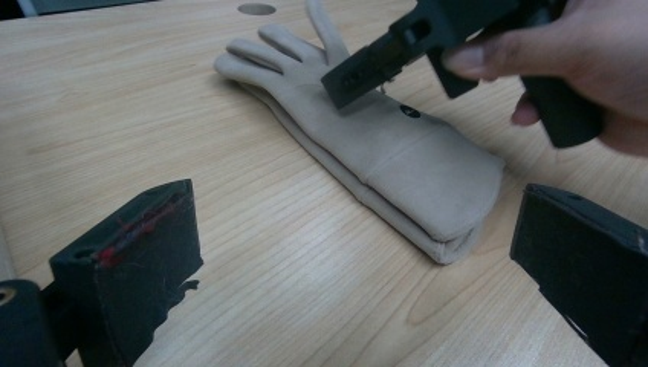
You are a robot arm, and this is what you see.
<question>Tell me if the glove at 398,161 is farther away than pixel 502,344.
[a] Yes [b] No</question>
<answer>[a] Yes</answer>
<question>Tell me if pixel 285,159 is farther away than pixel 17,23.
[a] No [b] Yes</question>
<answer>[a] No</answer>
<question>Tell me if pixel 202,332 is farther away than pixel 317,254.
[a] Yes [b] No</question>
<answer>[b] No</answer>
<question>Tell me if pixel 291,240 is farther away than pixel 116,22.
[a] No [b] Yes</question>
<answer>[a] No</answer>
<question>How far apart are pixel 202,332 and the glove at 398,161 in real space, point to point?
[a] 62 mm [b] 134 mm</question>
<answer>[b] 134 mm</answer>
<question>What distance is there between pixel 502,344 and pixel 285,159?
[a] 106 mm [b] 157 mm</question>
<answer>[b] 157 mm</answer>
